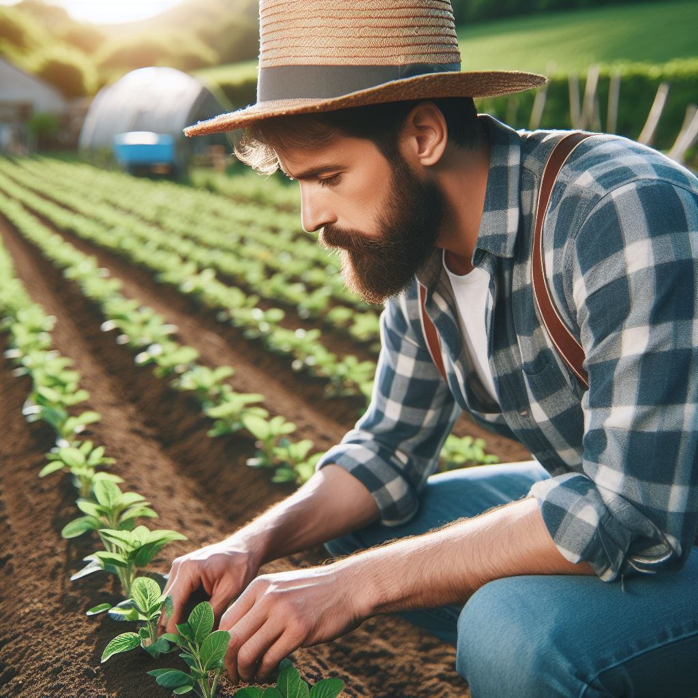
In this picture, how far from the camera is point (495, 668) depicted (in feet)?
4.83

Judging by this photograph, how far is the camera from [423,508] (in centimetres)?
223

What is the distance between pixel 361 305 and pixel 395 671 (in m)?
3.75

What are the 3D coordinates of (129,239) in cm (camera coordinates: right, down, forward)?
(-235, -117, 801)

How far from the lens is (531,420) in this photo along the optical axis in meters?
1.84

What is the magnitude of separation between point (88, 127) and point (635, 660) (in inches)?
943

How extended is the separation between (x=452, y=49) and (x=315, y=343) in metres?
3.15

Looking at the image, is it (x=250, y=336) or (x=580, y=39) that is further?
(x=580, y=39)

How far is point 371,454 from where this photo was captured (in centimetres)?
212

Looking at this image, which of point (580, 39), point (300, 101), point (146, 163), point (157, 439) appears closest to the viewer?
point (300, 101)

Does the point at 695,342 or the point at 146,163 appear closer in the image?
the point at 695,342

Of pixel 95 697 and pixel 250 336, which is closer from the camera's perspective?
pixel 95 697

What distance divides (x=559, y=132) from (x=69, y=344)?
3.83 m

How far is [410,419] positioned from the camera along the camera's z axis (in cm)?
215

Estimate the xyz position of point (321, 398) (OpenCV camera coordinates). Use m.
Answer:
(-0.15, 0.26, 3.98)

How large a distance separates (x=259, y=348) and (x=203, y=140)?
1645 cm

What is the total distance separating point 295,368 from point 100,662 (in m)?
2.59

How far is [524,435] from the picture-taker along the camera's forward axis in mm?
1891

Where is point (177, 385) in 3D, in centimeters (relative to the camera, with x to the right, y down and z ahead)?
(-86, 18, 375)

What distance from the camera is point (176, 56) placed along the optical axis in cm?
4903

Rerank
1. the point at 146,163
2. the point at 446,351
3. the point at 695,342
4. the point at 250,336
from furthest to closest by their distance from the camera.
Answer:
1. the point at 146,163
2. the point at 250,336
3. the point at 446,351
4. the point at 695,342

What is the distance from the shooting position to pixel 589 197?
4.93 feet

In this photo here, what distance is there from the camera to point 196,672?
62.4 inches
